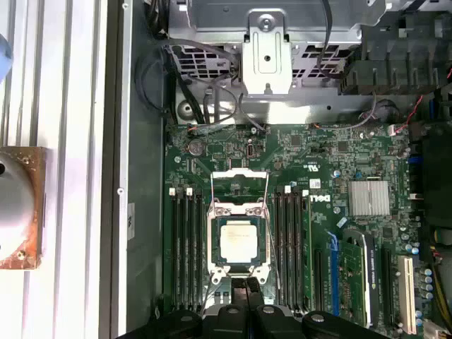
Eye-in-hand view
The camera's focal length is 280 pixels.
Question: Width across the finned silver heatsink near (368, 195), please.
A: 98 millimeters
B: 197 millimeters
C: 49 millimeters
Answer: C

